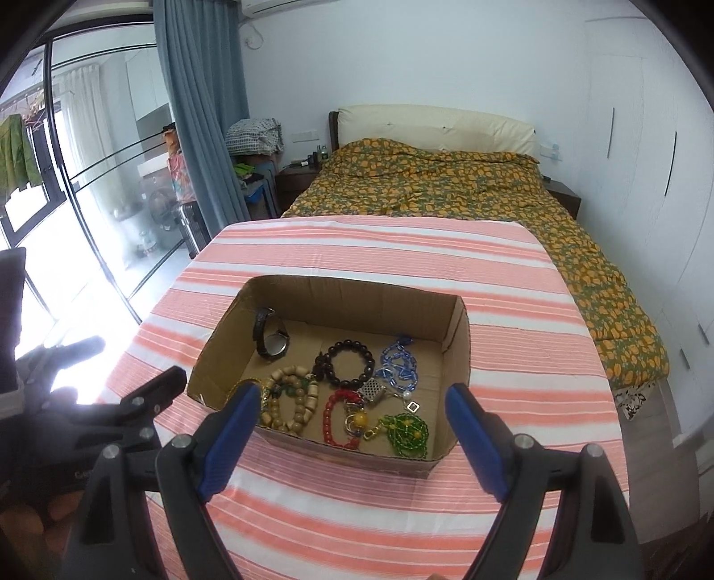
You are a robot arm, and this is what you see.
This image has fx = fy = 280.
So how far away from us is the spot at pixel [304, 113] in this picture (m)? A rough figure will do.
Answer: About 1.97 m
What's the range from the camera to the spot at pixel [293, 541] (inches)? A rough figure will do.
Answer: About 8 in
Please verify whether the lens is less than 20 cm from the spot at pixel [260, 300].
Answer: No
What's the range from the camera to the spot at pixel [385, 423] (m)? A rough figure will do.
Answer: About 0.30 m
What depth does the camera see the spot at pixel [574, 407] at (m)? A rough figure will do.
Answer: About 0.27 m
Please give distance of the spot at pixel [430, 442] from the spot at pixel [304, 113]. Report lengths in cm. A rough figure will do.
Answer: About 259 cm
